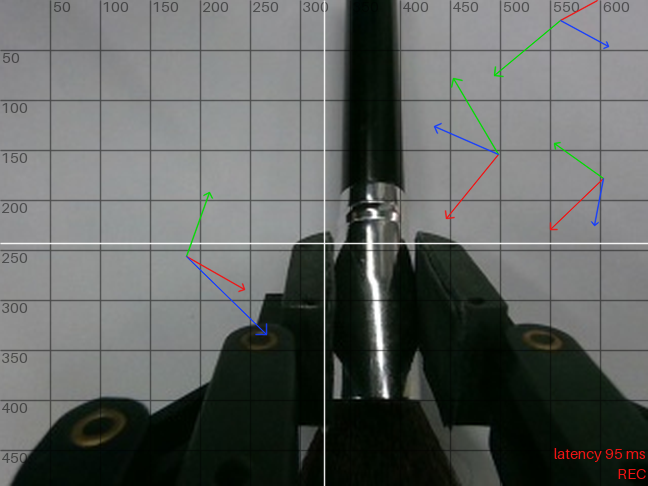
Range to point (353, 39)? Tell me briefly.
Looks like 12 centimetres.
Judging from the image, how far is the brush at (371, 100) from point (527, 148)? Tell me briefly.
Roughly 6 centimetres.
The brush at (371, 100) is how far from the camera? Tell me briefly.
I'd say 10 centimetres.
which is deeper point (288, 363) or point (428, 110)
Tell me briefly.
Point (428, 110).
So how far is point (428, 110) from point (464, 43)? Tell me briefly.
About 3 centimetres, straight-line.
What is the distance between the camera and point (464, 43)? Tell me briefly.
That's 15 centimetres.
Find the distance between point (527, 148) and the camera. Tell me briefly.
13 centimetres or so.
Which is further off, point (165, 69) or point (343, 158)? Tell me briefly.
The farther one is point (165, 69).
